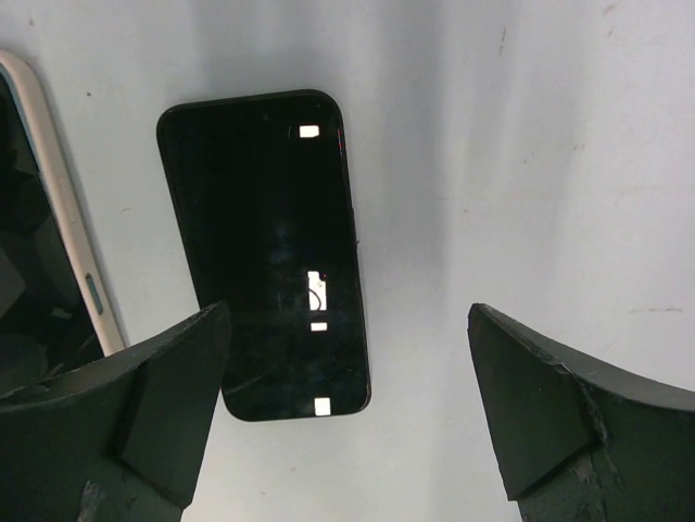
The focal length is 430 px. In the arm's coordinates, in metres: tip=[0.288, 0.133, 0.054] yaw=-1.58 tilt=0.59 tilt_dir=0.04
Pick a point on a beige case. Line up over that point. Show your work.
Beige case: at (27, 92)
Spot straight below the gripper: (352, 279)
Offset right in the image ≈ -0.118 m
Offset up in the image ≈ 0.075 m
Image right, in the arm's axes = (cos(yaw), sin(yaw)) = (cos(-1.58), sin(-1.58)) = (-0.009, -1.000)
Image up, in the arm's axes = (-sin(yaw), cos(yaw)) = (1.000, -0.009)
Move = offset right · image right + offset up · image up = -0.118 · (-0.009, -1.000) + 0.075 · (1.000, -0.009) = (0.076, 0.117) m
Target = tip + move = (0.288, 0.133) + (0.076, 0.117) = (0.364, 0.250) m
Distance to move = √(0.076² + 0.117²) = 0.140 m
Lined up before the move (within 0.02 m)? 0.140 ≥ 0.02, so no
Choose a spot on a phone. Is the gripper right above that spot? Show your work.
Phone: at (256, 163)
Spot straight below the gripper: (352, 279)
Offset right in the image ≈ -0.036 m
Offset up in the image ≈ 0.049 m
Image right, in the arm's axes = (cos(yaw), sin(yaw)) = (cos(-1.58), sin(-1.58)) = (-0.009, -1.000)
Image up, in the arm's axes = (-sin(yaw), cos(yaw)) = (1.000, -0.009)
Move = offset right · image right + offset up · image up = -0.036 · (-0.009, -1.000) + 0.049 · (1.000, -0.009) = (0.049, 0.036) m
Target = tip + move = (0.288, 0.133) + (0.049, 0.036) = (0.337, 0.169) m
Distance to move = √(0.049² + 0.036²) = 0.061 m
Lined up (within 0.02 m)? 0.061 ≥ 0.02, so no
